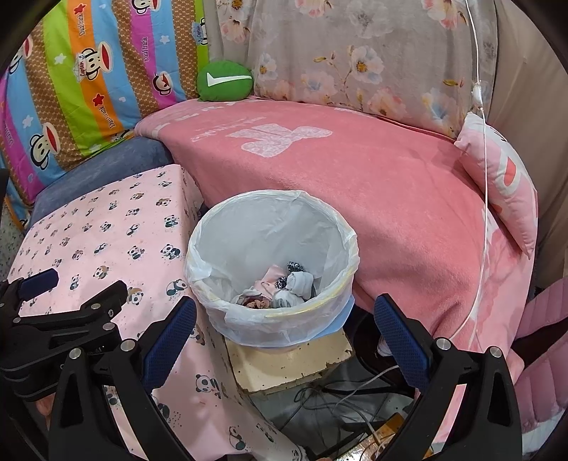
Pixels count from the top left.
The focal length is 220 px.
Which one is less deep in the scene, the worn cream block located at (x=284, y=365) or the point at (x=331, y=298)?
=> The point at (x=331, y=298)
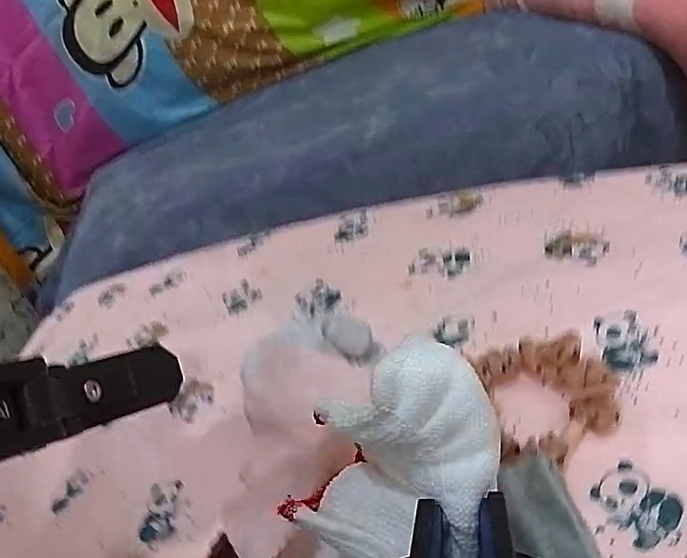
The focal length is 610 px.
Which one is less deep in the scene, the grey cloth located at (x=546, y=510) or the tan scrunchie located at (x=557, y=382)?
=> The grey cloth
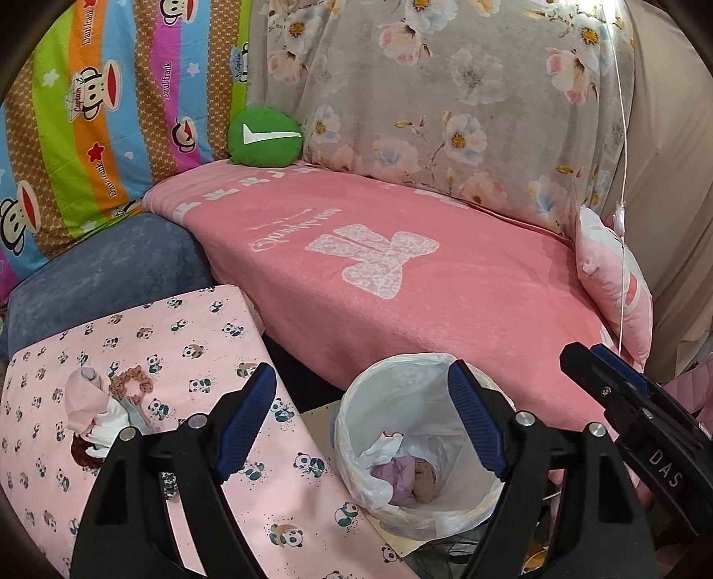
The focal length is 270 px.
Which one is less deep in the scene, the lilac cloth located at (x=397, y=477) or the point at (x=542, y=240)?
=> The lilac cloth located at (x=397, y=477)
